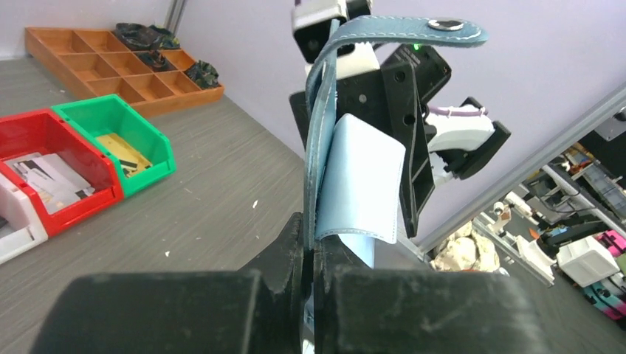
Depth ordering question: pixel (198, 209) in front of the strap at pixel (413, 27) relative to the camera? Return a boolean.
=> False
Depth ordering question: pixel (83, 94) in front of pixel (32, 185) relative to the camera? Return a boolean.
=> False
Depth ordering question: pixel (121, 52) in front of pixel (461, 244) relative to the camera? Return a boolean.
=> True
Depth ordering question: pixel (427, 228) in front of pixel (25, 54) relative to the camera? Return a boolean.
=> False
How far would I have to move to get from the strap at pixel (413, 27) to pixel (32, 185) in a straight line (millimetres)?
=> 597
